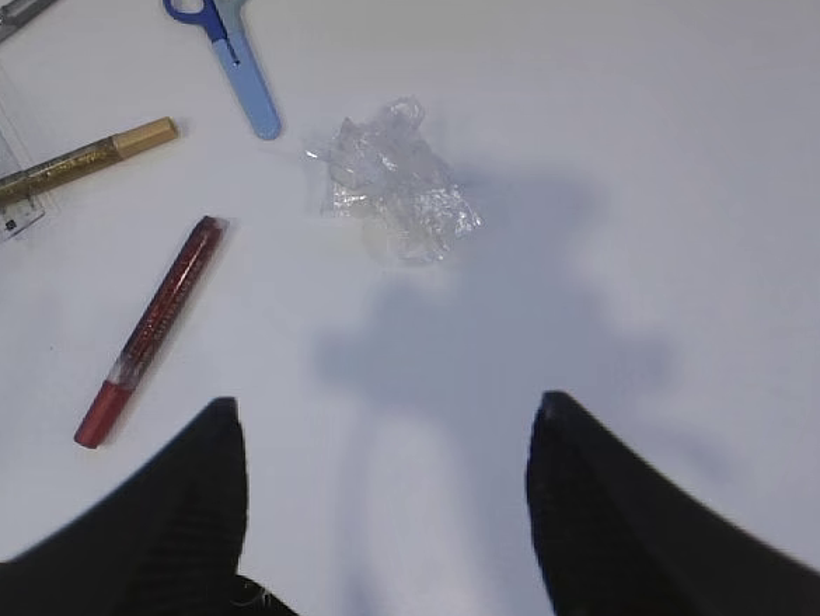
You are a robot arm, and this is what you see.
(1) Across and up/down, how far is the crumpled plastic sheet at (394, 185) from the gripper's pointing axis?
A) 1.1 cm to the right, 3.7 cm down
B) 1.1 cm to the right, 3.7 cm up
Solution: A)
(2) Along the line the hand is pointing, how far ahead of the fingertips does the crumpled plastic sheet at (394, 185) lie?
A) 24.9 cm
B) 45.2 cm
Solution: A)
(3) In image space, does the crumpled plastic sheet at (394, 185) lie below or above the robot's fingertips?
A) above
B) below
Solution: A)
